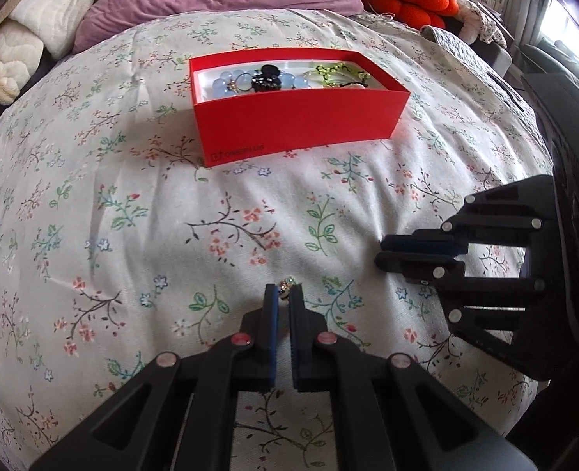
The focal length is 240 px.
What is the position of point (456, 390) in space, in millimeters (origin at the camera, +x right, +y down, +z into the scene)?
(109, 100, 102)

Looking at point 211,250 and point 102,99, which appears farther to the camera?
point 102,99

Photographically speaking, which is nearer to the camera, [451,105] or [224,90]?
[224,90]

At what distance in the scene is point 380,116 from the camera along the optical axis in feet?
0.59

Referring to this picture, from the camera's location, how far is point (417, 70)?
32.9 centimetres

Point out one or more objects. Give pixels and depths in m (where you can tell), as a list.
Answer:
- cream blanket (8, 65)
- open red box (296, 130): 0.169 m
- green bead chain (339, 75)
- small gold earring (285, 286)
- orange knitted cushion (405, 2)

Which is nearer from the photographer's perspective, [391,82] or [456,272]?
[456,272]

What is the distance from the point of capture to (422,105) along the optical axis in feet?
0.85

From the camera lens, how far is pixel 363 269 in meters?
0.14

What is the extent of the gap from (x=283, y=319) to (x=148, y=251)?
89 millimetres

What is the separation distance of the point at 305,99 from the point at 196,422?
0.18 metres

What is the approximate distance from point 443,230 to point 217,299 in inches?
5.45

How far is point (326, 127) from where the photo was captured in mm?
175

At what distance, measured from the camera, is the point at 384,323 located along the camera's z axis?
4.96 inches

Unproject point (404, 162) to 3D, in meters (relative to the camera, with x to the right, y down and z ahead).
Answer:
(0.103, -0.064, 0.190)

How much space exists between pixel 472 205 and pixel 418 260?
0.06m

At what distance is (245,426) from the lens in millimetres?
89

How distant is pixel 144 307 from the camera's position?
114 millimetres
